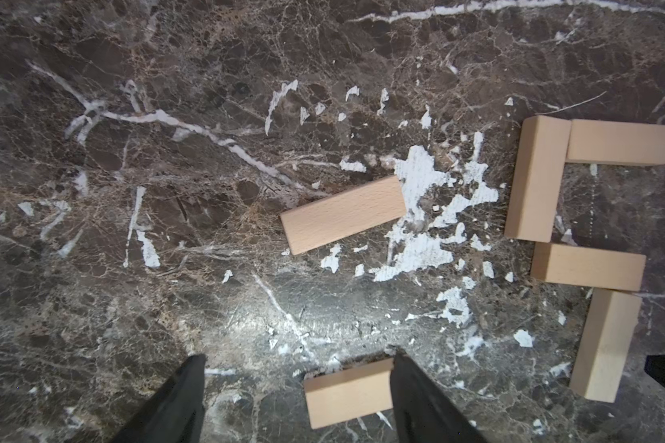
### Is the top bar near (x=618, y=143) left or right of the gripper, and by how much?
To line the gripper up with the top bar near (x=618, y=143), it needs to move 0.253 meters to the right.

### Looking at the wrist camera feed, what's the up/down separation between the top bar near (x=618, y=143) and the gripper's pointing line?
In the wrist view, the vertical jog that puts the tool tip in line with the top bar near (x=618, y=143) is 0.041 meters up.

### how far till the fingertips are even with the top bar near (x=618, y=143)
The approach depth from the fingertips to the top bar near (x=618, y=143) is about 0.153 meters.

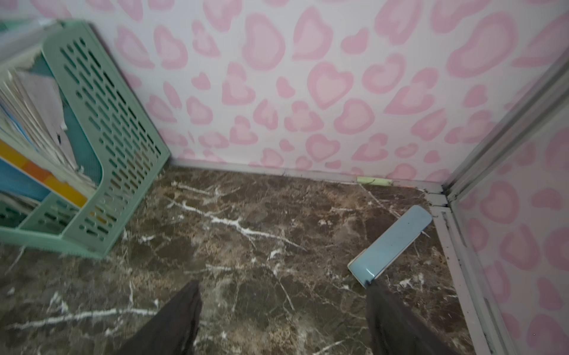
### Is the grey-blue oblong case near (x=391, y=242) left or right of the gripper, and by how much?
To line the gripper up with the grey-blue oblong case near (x=391, y=242), it needs to move 0.164 meters to the right.

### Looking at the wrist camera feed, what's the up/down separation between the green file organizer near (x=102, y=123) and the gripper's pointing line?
In the wrist view, the vertical jog that puts the tool tip in line with the green file organizer near (x=102, y=123) is 0.012 meters up.

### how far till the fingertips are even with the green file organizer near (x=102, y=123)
The approach depth from the fingertips to the green file organizer near (x=102, y=123) is about 0.284 meters.

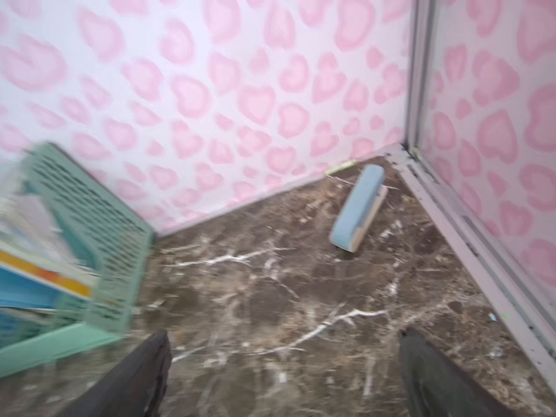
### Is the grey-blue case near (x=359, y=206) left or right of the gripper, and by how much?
To line the gripper up with the grey-blue case near (x=359, y=206), it needs to move 0.124 meters to the right.

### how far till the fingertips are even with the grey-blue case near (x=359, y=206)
The approach depth from the fingertips to the grey-blue case near (x=359, y=206) is about 0.292 meters.

